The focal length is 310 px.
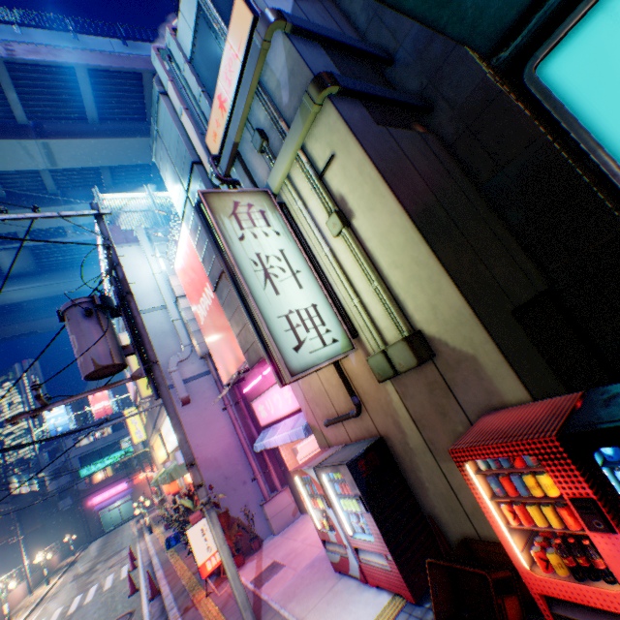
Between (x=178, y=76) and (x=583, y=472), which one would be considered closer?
(x=583, y=472)

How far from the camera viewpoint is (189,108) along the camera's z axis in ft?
26.2

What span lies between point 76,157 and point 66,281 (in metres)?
16.4

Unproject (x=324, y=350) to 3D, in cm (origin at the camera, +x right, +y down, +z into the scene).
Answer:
(21, 61, 472)

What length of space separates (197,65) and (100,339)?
6.73m

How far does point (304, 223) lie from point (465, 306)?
318 centimetres

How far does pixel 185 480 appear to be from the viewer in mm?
14758

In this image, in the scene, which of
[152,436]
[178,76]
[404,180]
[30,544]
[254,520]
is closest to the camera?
[404,180]

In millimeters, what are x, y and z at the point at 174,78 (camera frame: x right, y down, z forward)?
(-3607, -6166, 8273)

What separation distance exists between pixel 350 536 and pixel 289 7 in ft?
30.9

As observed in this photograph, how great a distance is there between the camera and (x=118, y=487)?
1871 inches

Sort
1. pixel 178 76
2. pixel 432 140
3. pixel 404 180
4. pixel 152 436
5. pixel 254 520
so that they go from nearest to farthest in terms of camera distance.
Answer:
pixel 404 180 → pixel 432 140 → pixel 178 76 → pixel 254 520 → pixel 152 436

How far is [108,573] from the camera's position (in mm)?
18000

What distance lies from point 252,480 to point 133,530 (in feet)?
102

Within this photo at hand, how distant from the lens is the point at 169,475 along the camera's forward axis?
35.7ft

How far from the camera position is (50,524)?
6794 cm

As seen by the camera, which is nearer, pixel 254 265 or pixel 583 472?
pixel 583 472

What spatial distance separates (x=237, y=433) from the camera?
10.7m

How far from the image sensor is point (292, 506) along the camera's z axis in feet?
33.8

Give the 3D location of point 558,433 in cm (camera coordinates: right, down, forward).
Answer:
(202, 100, 252)

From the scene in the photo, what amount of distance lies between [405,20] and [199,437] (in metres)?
12.1

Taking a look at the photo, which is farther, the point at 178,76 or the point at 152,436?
the point at 152,436

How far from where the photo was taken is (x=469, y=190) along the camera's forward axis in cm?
542
